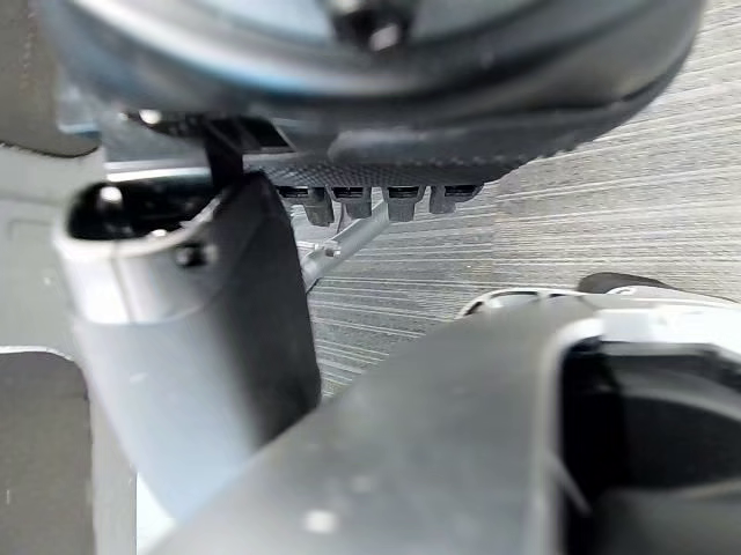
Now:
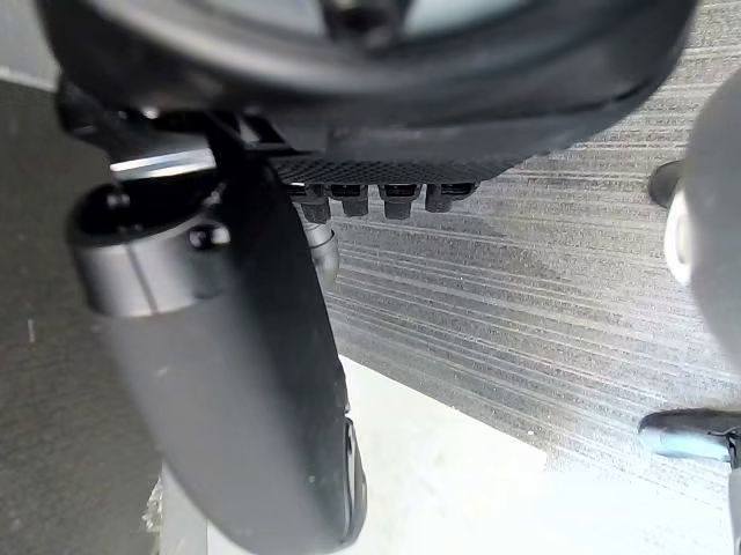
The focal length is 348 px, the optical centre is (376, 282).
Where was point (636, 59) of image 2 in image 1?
on the gripper
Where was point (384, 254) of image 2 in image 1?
[365, 354]
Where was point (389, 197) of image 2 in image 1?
on the gripper
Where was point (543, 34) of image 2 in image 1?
on the gripper
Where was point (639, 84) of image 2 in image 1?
on the gripper
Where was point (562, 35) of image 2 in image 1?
on the gripper
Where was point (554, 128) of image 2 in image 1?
on the gripper
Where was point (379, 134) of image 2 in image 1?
on the gripper
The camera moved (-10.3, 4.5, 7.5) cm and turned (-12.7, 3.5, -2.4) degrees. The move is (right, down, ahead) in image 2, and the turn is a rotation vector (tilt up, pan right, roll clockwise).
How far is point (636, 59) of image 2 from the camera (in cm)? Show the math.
Match in image 1: it moves with the camera, so can't triangulate
Depth by eye ≈ 4.6 cm
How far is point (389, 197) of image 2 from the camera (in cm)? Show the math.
Match in image 1: it moves with the camera, so can't triangulate
Depth by eye ≈ 11.8 cm
